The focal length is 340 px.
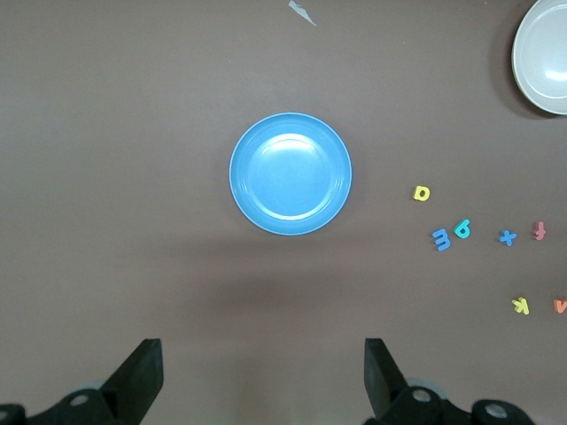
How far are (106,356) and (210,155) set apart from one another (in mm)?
408

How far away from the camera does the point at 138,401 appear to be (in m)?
0.127

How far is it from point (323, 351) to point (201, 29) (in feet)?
1.916

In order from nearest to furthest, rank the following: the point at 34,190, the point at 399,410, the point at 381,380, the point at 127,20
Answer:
the point at 399,410 < the point at 381,380 < the point at 127,20 < the point at 34,190

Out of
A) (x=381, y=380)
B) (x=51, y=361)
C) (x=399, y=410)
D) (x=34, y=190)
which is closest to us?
(x=399, y=410)

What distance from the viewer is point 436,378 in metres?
0.645

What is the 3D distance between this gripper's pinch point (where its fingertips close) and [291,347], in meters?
0.492

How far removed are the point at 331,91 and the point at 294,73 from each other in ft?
0.218

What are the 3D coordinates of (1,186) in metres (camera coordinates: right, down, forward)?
(-0.470, -0.050, 0.561)

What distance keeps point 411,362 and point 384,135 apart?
419 millimetres

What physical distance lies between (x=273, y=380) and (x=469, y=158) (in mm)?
528

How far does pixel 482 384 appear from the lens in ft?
2.138

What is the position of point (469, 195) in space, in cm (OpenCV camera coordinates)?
(32.0, -3.7, 59.5)

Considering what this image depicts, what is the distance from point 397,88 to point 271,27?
0.738 ft

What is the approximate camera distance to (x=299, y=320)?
61.5 cm

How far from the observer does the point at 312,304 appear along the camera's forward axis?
2.008ft

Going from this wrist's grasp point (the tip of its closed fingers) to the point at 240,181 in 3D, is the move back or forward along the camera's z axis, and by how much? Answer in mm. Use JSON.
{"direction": "forward", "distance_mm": 396}

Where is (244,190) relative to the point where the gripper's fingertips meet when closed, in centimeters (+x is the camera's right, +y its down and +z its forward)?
(-5.9, -10.4, 40.0)

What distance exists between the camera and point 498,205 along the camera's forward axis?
1.968ft

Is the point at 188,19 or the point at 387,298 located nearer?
the point at 188,19

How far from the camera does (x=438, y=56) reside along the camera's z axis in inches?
21.85

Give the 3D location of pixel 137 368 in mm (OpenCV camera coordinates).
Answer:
(-55, 56, 125)

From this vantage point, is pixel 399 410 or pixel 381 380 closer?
pixel 399 410

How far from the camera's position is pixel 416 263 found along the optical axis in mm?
610

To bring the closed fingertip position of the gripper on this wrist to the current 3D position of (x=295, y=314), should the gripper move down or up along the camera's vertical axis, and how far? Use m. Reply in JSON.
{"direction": "down", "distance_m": 0.114}

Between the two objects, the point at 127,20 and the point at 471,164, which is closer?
the point at 127,20

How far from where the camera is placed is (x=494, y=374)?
0.649 m
